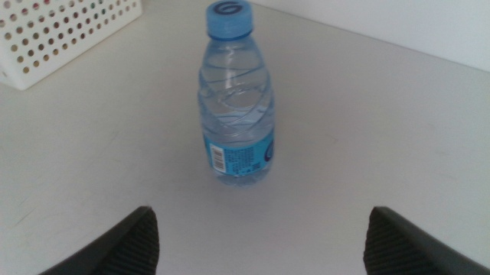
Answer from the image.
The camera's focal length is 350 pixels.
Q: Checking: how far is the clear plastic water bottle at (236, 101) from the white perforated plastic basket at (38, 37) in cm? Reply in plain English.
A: Roughly 34.5cm in a straight line.
